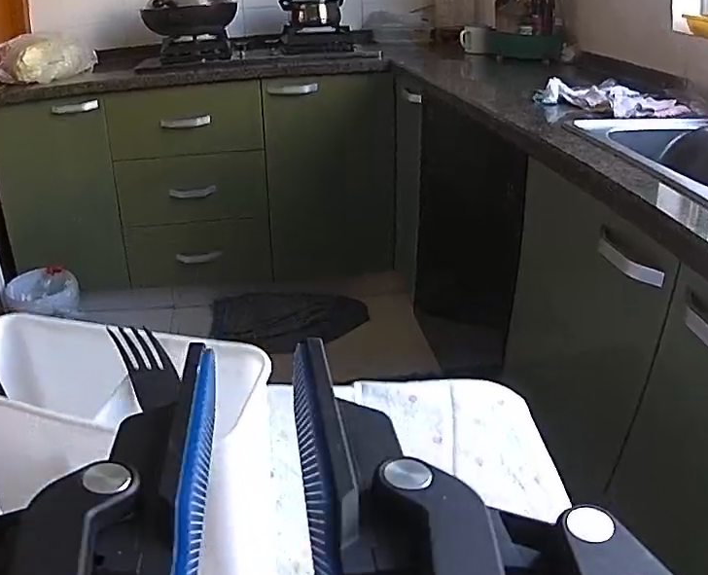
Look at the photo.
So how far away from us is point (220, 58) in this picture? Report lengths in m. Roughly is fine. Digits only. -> 1.76
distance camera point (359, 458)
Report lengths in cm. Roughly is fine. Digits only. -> 9
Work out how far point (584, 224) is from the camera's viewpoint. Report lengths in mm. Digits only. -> 790
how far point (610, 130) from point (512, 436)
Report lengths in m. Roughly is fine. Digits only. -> 0.67
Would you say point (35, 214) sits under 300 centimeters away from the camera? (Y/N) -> Y
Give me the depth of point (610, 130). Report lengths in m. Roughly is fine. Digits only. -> 0.90
